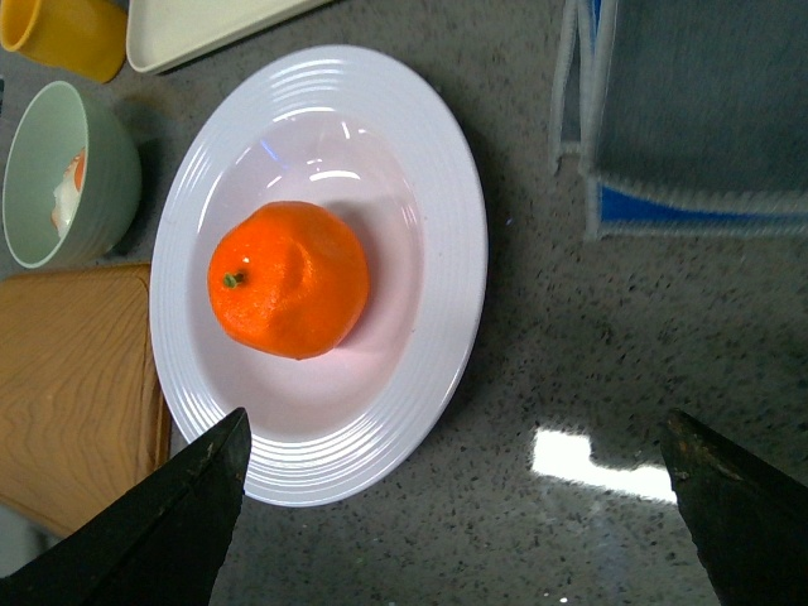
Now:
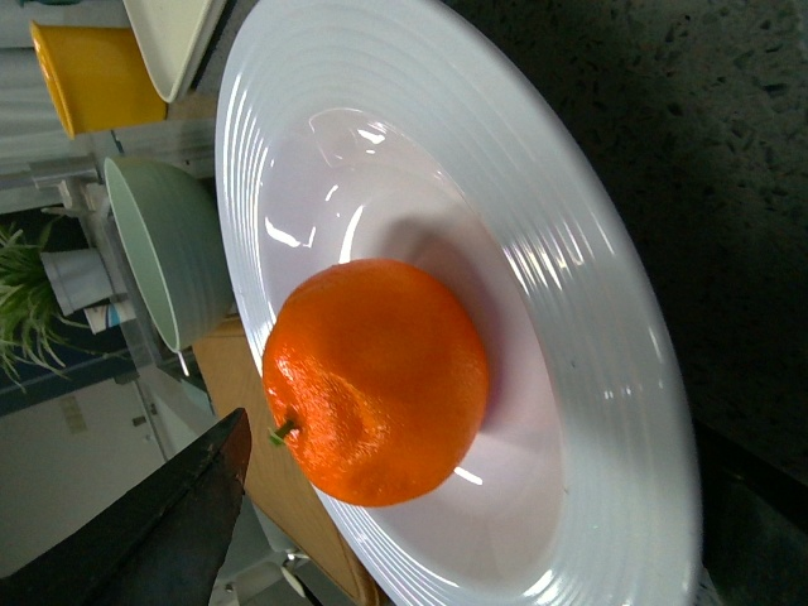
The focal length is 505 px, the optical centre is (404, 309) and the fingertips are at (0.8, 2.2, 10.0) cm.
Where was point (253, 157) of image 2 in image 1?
[253, 123]
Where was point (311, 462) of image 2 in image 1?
[243, 305]
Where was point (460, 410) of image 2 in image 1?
[354, 299]
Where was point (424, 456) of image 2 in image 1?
[325, 318]
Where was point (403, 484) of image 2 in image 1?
[302, 336]
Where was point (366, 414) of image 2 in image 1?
[307, 273]
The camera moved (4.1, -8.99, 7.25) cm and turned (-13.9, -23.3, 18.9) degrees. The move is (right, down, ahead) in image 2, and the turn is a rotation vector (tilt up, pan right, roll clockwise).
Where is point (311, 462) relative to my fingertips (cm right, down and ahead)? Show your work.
In image 1: (243, 305)
Lens distortion: small
With the camera's turn undone = (243, 305) rotated by (13.9, 23.3, -18.9) degrees = (437, 202)
Disparity in y = 202 - 462 = -260 px
Pixels from centre = 202 - 309 = -107 px
Depth = (focal length × move down - pixels from centre × move ahead) / disparity = (505 × (-8.99) - (-107) × 7.25) / (-260) = (-4539.95 - (-775.75)) / (-260) = -3764.2 / (-260) = 14.5 cm
Right of the camera = (x - centre x) × depth / focal length = (311 - 404) × 14.5 / 505 = -2.7 cm
Down from the camera = (y - centre y) × depth / focal length = (462 - 309) × 14.5 / 505 = 4.4 cm
From the fingertips = (right, down, depth) - fingertips = (-2.7, 4.4, 14.5) - (0.8, 2.2, 10.0) = (-3.5, 2.2, 4.5) cm
Is that point where the fingertips would close? no
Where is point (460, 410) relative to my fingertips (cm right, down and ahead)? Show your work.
In image 1: (354, 299)
Lens distortion: small
With the camera's turn undone = (354, 299) rotated by (13.9, 23.3, -18.9) degrees = (541, 153)
Disparity in y = 153 - 410 = -257 px
Pixels from centre = 153 - 309 = -156 px
Depth = (focal length × move down - pixels from centre × move ahead) / disparity = (505 × (-8.99) - (-156) × 7.25) / (-257) = (-4539.95 - (-1131)) / (-257) = -3408.95 / (-257) = 13.3 cm
Right of the camera = (x - centre x) × depth / focal length = (460 - 404) × 13.3 / 505 = 1.5 cm
Down from the camera = (y - centre y) × depth / focal length = (410 - 309) × 13.3 / 505 = 2.7 cm
From the fingertips = (right, down, depth) - fingertips = (1.5, 2.7, 13.3) - (0.8, 2.2, 10.0) = (0.7, 0.5, 3.3) cm
Is that point where the fingertips would close? no
